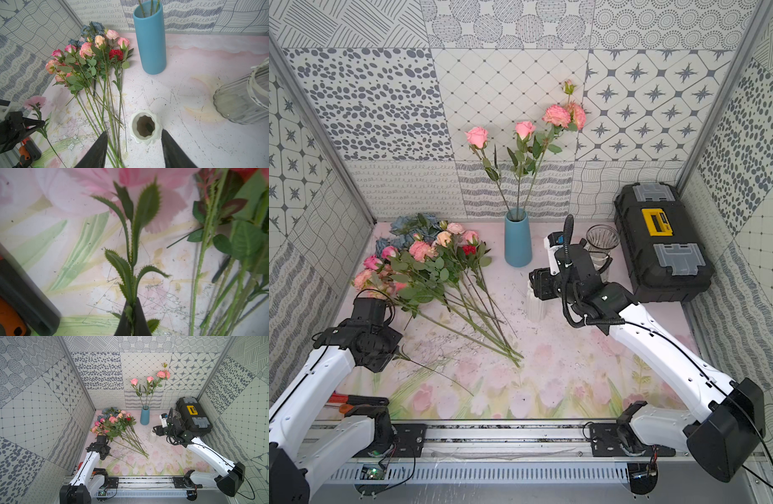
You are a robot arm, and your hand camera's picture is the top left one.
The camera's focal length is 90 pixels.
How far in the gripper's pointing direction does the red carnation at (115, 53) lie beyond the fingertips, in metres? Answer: That'd be 0.368 metres.
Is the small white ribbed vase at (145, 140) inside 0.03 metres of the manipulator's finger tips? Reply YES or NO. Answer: NO
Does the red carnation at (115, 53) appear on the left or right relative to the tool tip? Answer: Should be left.
